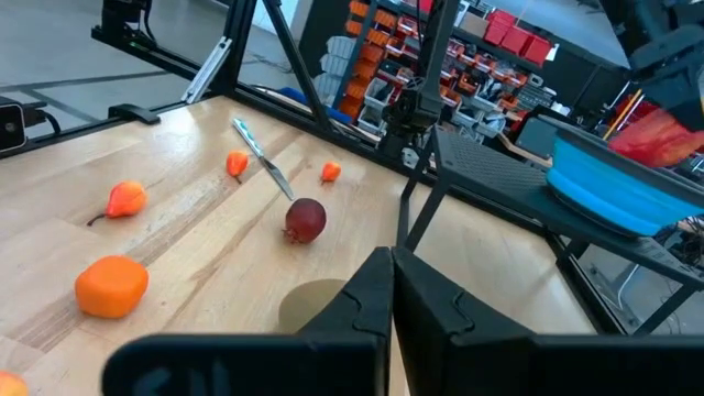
In this photo, of point <559, 166> and point <34, 45>, the one closer to the camera is point <559, 166>.
Between point <322, 164> and point <677, 189>, the distance is 46.5 cm.
Of the pair point <677, 189> and point <322, 164>, the one farther out is point <322, 164>.
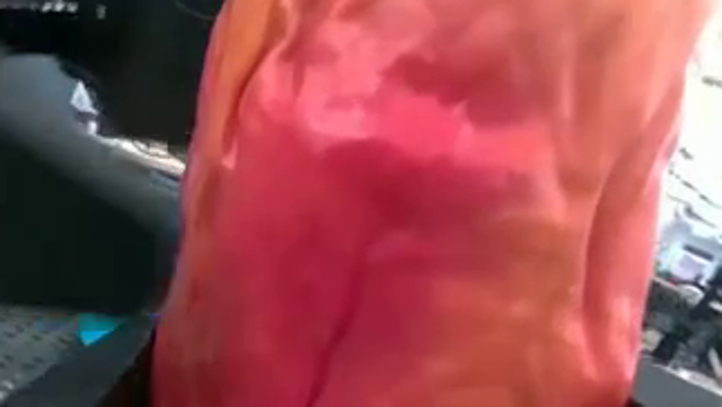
Between point <479, 345> and point <363, 224>, the distance is 1.6 cm.
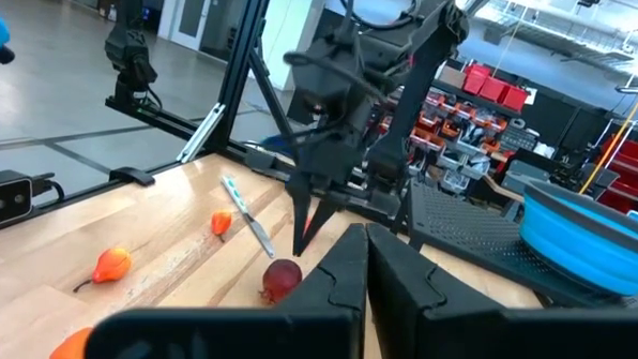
Between point <519, 53> and point <251, 123>, the distance is 344.7 cm.
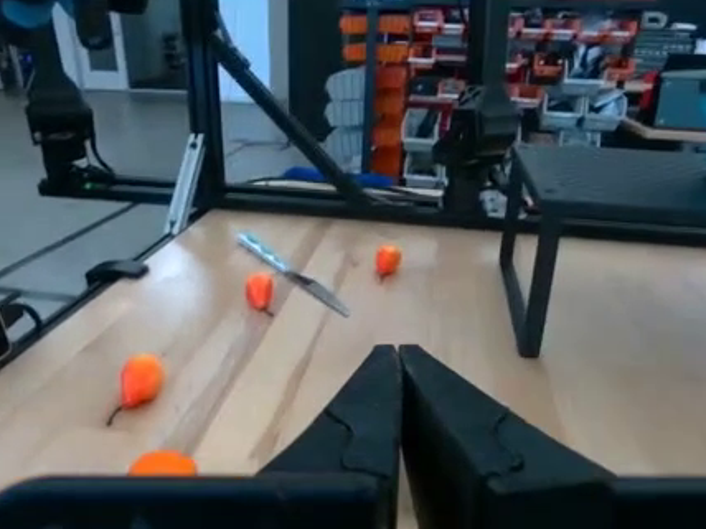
Between point <58, 229> and point <98, 422>, the distance is 307.1 cm.
